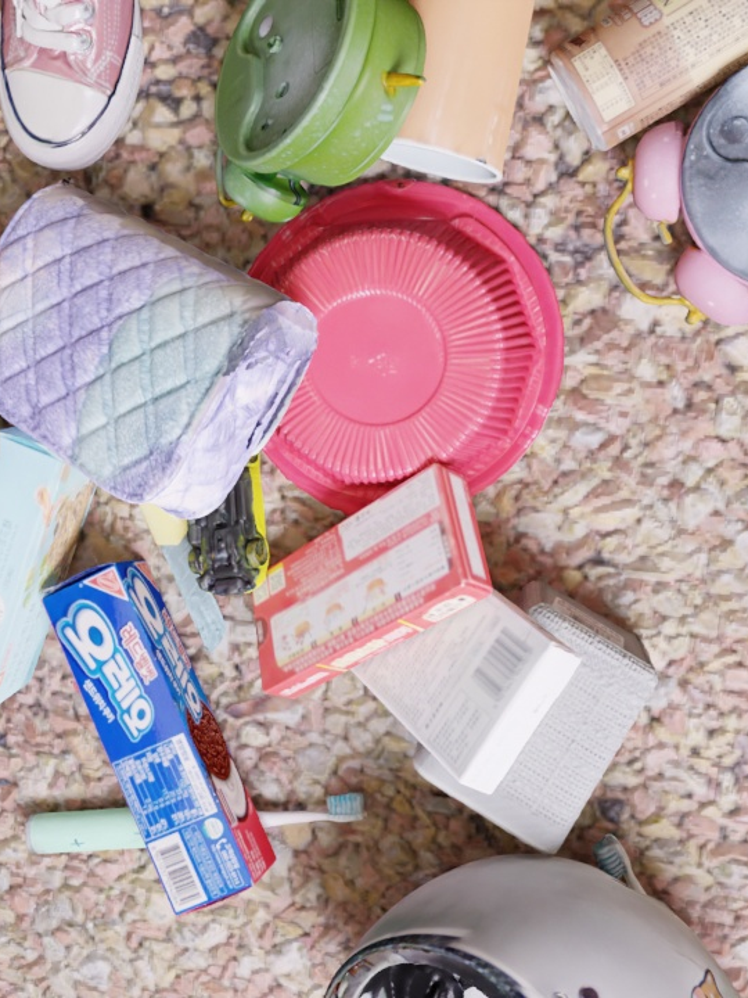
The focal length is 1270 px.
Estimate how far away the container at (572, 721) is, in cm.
70.3
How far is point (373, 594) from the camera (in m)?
0.690
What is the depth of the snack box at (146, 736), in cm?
76.1
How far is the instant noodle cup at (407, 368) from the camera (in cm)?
70.3
